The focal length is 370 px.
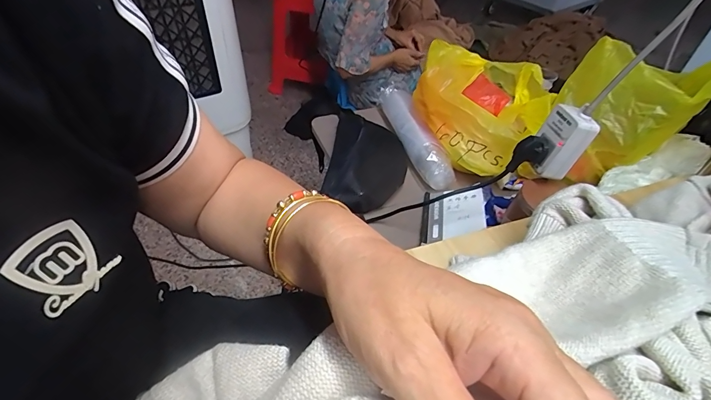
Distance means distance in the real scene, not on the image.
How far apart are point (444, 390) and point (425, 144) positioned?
60.7 centimetres

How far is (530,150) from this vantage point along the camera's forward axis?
1.617ft

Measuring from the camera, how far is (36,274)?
0.17 metres

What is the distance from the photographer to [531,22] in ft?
7.64

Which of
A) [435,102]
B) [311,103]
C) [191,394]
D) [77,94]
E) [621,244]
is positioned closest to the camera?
[77,94]

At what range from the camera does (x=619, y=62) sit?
0.53 metres

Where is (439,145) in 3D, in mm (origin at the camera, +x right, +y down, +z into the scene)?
(156, -101, 681)

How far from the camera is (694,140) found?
0.54m

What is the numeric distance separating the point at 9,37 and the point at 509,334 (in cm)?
21.8

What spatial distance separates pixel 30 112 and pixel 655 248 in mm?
367

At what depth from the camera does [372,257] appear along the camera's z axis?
155 millimetres

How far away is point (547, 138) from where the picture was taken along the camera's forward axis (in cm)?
48.5

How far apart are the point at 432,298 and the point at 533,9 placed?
112.92 inches

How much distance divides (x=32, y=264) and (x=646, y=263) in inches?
13.59

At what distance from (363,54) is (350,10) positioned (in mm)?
126

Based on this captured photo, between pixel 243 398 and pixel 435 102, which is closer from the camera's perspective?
pixel 243 398

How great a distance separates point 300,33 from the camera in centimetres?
189.7

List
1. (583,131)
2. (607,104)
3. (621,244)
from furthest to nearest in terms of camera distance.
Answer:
(607,104)
(583,131)
(621,244)

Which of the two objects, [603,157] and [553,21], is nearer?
[603,157]

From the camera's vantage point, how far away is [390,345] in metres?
0.13

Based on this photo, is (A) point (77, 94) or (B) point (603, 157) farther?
(B) point (603, 157)

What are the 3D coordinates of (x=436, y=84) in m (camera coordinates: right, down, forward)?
(0.144, -0.205, 0.656)

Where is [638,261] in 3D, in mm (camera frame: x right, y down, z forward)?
(187, 41, 243)
